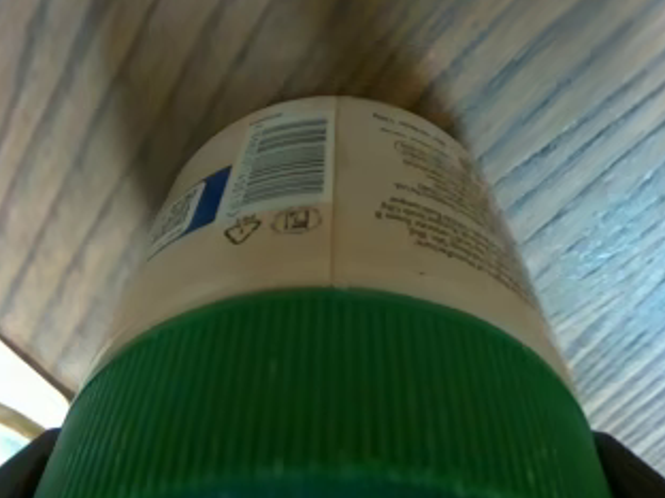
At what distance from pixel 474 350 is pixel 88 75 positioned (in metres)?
0.096

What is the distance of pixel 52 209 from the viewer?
148 mm

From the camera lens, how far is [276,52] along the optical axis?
0.127 m

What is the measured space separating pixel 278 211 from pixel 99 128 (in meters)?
0.066

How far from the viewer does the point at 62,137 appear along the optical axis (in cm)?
13.9

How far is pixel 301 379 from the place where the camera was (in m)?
0.064

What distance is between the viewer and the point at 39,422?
0.572 ft

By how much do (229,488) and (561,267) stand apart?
11.1 centimetres

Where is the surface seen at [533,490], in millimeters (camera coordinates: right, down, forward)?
(17, 21, 60)

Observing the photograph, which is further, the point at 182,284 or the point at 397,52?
the point at 397,52

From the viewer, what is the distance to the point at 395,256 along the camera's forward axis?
8.0 centimetres

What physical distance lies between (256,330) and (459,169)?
62mm

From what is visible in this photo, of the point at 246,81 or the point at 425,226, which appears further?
the point at 246,81

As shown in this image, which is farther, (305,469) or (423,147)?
(423,147)

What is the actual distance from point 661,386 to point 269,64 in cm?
12.1

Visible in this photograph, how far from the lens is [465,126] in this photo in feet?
0.437

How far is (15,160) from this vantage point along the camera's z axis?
14.2 cm

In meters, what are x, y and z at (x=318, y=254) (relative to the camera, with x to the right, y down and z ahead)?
(-0.002, 0.001, 0.079)

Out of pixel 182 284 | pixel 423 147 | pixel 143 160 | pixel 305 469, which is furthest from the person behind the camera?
pixel 143 160

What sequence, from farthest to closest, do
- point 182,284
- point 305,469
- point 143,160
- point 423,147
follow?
point 143,160 > point 423,147 > point 182,284 > point 305,469

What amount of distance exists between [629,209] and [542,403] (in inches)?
3.35

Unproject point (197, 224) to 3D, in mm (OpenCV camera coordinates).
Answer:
(-18, -3, 94)

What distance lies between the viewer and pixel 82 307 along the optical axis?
6.38 inches
